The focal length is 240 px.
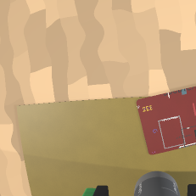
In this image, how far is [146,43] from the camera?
212 millimetres

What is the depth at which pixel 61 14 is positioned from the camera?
22.6 centimetres

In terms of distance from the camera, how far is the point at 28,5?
232 mm

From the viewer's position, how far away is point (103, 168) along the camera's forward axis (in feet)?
0.74

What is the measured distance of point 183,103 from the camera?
0.678 ft

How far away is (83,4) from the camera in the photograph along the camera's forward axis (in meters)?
0.22

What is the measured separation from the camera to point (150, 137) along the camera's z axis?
21.5cm
